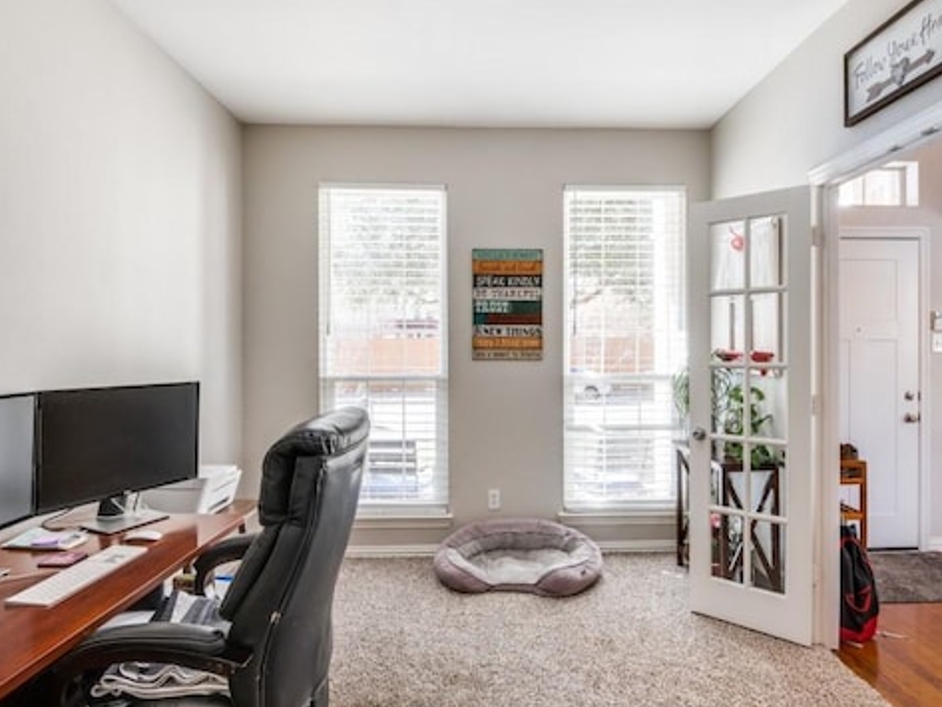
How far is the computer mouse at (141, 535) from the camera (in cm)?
205.2
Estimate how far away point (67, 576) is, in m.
1.619
